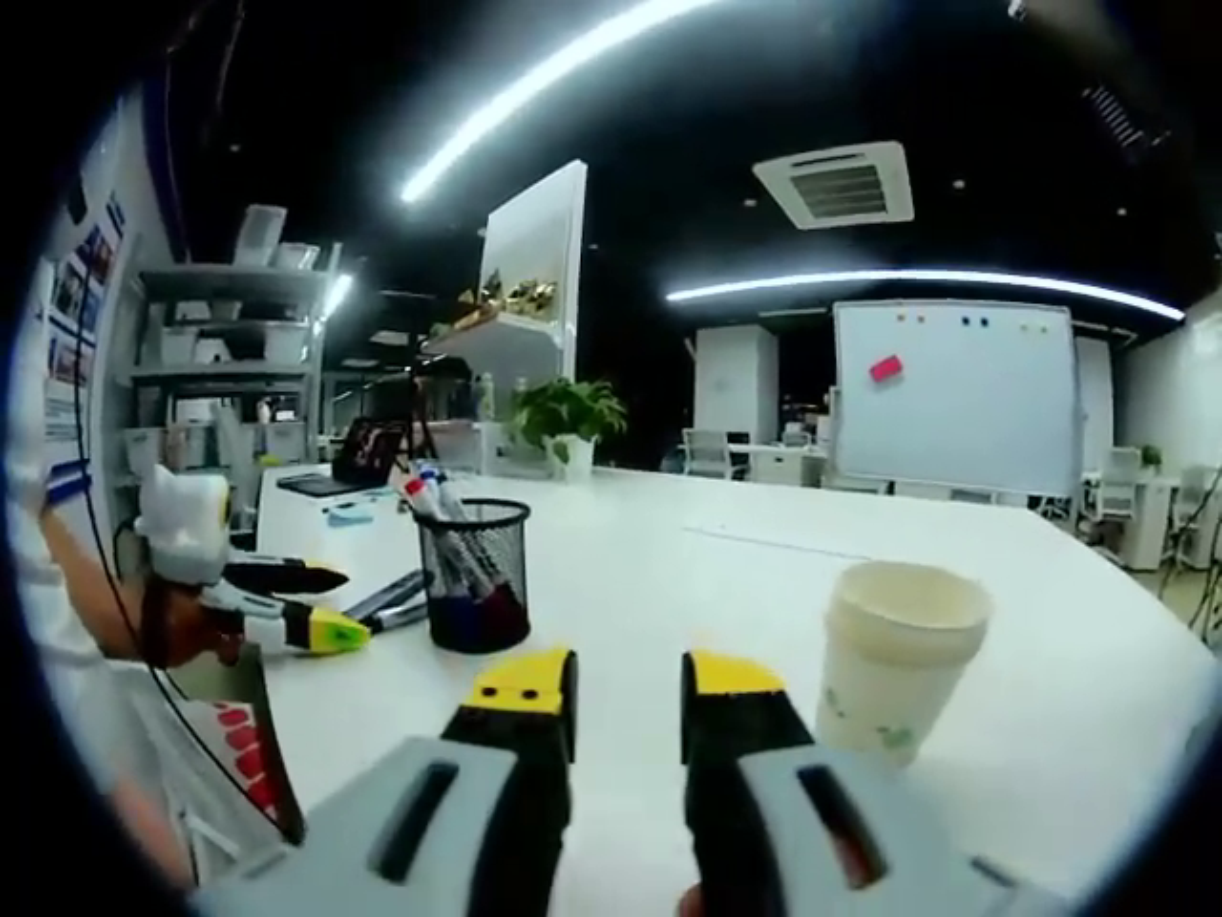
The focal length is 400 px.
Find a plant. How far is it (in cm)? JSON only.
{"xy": [558, 409], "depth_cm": 110.7}
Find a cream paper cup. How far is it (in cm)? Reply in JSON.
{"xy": [871, 677], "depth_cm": 11.0}
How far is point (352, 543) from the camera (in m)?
0.45
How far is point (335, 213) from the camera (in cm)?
236.5
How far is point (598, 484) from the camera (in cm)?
112.3
